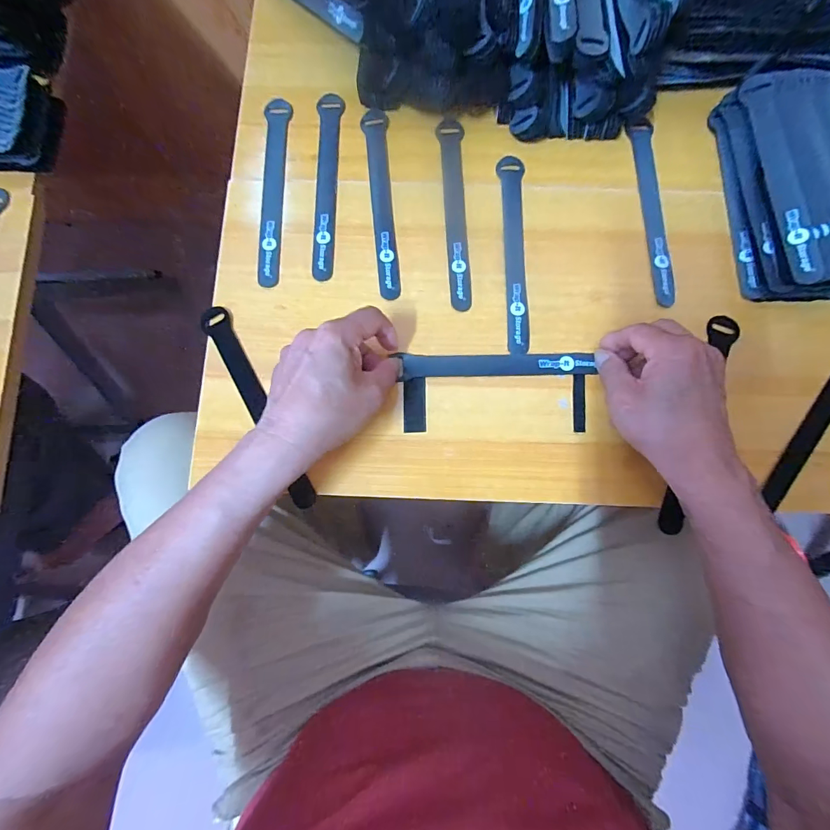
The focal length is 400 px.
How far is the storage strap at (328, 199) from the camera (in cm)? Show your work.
Edges: (331, 94), (324, 281)
Physical size ~ 18.2 cm
Apparent size = sqrt((331 - 324)**2 + (281 - 94)**2) = 187 px
Depth = focal length * physical size / apparent size = 400 * 18.2 / 187 = 38.9 cm
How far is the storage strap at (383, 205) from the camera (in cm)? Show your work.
Edges: (373, 109), (388, 300)
Physical size ~ 18.5 cm
Apparent size = sqrt((388 - 373)**2 + (300 - 109)**2) = 192 px
Depth = focal length * physical size / apparent size = 400 * 18.5 / 192 = 38.5 cm
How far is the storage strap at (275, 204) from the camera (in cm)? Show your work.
Edges: (279, 98), (270, 287)
Physical size ~ 18.4 cm
Apparent size = sqrt((279 - 270)**2 + (287 - 98)**2) = 189 px
Depth = focal length * physical size / apparent size = 400 * 18.4 / 189 = 38.9 cm
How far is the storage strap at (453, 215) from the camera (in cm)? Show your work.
Edges: (449, 118), (459, 311)
Physical size ~ 18.3 cm
Apparent size = sqrt((459 - 449)**2 + (311 - 118)**2) = 193 px
Depth = focal length * physical size / apparent size = 400 * 18.3 / 193 = 37.9 cm
